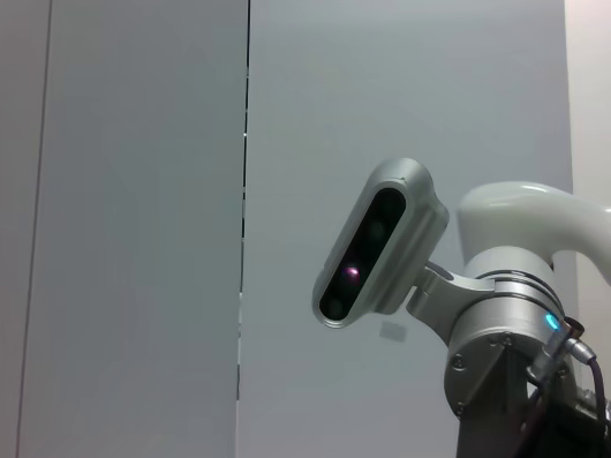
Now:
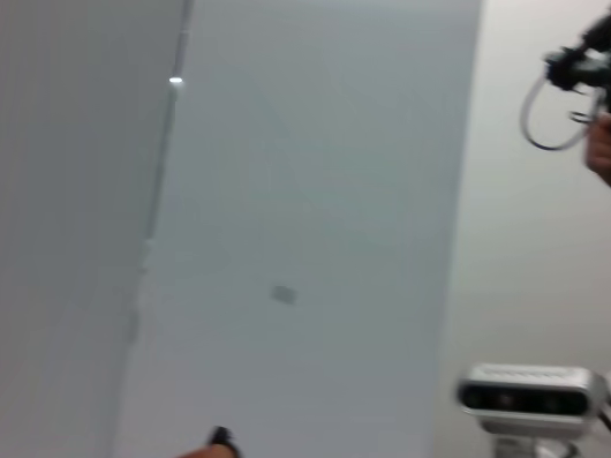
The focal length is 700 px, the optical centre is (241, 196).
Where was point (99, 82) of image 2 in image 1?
[186, 128]
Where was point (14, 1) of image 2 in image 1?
[96, 55]
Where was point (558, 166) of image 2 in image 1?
out of view
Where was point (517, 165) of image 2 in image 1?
out of view
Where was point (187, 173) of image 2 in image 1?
[283, 211]
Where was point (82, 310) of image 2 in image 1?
[192, 364]
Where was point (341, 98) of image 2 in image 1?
[439, 113]
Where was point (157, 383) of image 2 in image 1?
[277, 437]
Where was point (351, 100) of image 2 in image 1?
[449, 114]
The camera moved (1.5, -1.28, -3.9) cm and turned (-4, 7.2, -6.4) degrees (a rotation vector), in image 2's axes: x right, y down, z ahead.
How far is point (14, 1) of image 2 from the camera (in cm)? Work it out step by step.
Same point in image 1: (96, 55)
Lens distortion: small
Without the rotation = (96, 55) rotated by (4, -7.2, 6.4) degrees = (19, -24)
Disparity in y = -24 - 1 = -25 px
Pixels from centre = -24 - 196 = -220 px
Depth = (focal length · move down - pixels from centre · move ahead) / disparity = (700 · (-1.28) - (-220) · (-3.9)) / (-25) = (-896 - 858) / (-25) = -1754 / (-25) = 70.2 cm
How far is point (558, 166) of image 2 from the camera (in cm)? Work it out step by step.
Same point in image 1: out of view, so can't triangulate
Estimated depth ≈ 157.0 cm
